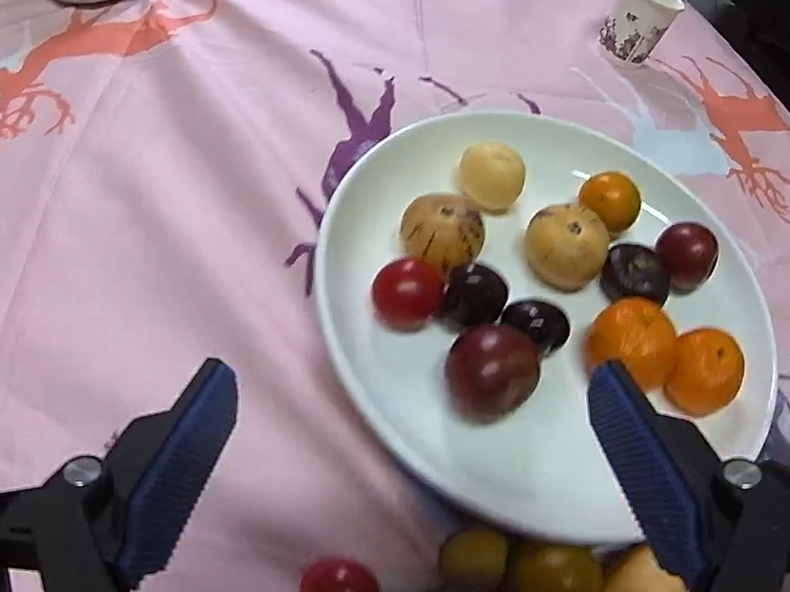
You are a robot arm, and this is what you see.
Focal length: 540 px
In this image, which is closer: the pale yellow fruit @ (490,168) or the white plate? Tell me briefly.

It looks like the white plate is nearer.

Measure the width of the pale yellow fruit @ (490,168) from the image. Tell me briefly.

The pale yellow fruit @ (490,168): about 3.6 cm.

